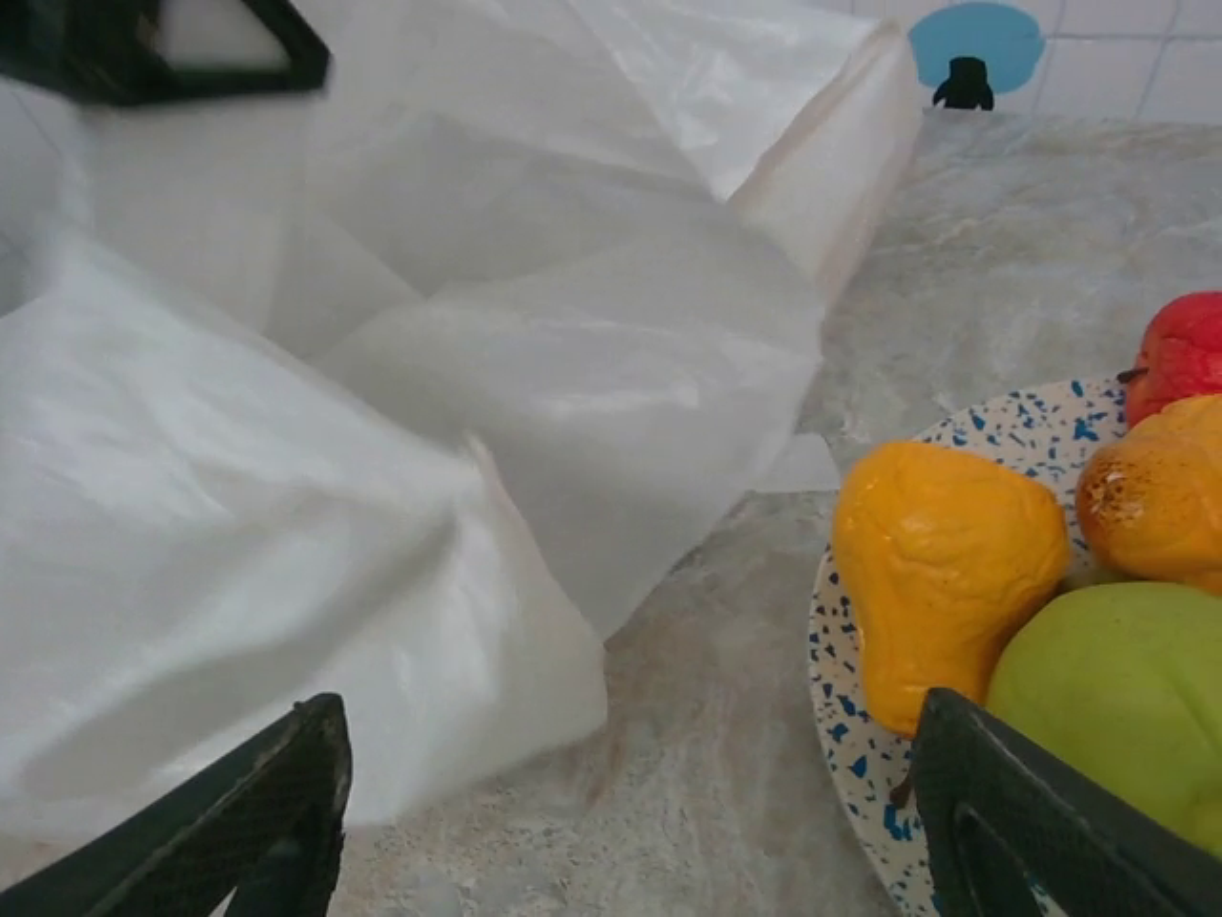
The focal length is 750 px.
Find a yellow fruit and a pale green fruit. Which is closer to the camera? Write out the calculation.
Yellow fruit: pixel (948, 543), depth ≈ 19.6 cm
Pale green fruit: pixel (1110, 679), depth ≈ 16.3 cm
Comparison: 16.3 < 19.6
Answer: pale green fruit
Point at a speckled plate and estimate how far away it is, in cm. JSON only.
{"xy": [1041, 430], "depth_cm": 29.0}
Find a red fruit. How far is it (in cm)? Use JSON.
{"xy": [1177, 363], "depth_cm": 24.3}
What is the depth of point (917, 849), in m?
0.199
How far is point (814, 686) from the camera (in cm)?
23.0
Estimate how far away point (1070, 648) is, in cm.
17.1
